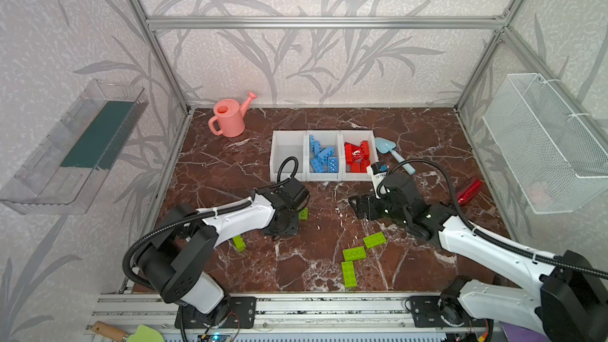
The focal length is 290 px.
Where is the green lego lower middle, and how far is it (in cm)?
(353, 253), 83.9 cm
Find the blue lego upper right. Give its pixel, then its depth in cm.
(331, 164), 99.9 cm
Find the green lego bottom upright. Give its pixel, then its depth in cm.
(350, 277), 79.3 cm
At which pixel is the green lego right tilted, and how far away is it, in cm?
(374, 240), 86.8 cm
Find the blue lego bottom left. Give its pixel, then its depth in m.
(319, 165), 1.025 m
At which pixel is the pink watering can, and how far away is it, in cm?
(228, 120), 106.7 cm
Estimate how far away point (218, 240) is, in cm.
46.1
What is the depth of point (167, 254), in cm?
46.2
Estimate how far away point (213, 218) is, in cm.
49.8
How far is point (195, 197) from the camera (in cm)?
96.6
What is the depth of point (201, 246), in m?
0.444
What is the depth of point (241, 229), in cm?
55.7
